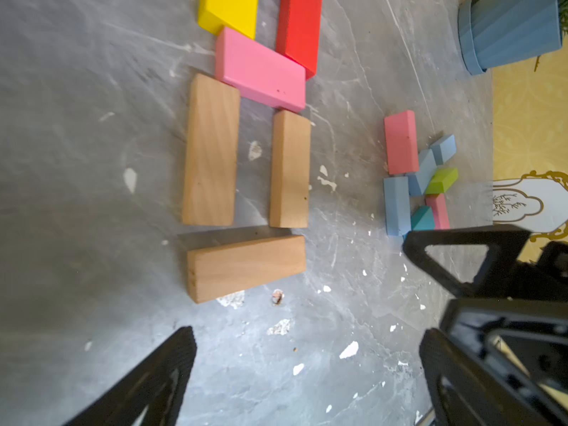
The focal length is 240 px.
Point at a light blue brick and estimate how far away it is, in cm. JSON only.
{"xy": [398, 205], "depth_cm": 25.5}
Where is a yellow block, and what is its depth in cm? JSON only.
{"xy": [229, 15], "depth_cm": 13.6}
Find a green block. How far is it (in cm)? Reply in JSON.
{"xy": [445, 176], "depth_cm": 31.2}
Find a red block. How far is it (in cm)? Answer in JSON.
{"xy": [293, 25], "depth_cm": 16.7}
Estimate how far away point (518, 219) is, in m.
0.598
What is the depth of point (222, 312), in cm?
14.5
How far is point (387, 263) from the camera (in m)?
0.268
